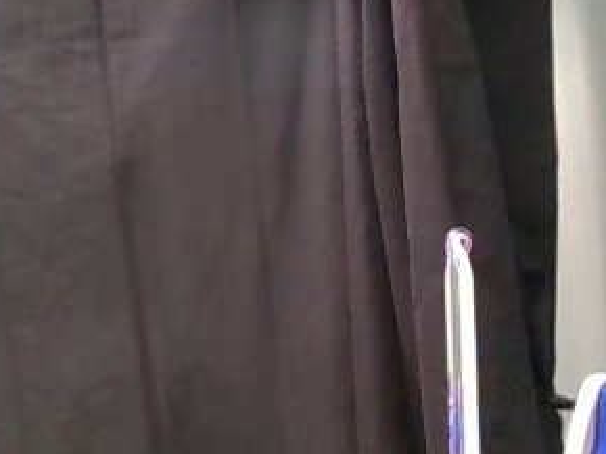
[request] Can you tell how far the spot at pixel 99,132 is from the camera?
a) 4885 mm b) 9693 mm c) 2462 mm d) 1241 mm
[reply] d)
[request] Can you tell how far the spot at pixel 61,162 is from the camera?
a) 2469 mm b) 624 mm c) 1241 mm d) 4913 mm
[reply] c)
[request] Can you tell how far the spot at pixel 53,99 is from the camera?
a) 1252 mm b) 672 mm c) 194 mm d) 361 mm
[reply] a)
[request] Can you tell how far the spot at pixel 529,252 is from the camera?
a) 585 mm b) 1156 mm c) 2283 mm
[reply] b)
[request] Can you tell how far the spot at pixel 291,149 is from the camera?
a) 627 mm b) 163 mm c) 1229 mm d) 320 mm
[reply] c)
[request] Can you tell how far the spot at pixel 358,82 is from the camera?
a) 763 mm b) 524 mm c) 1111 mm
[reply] c)
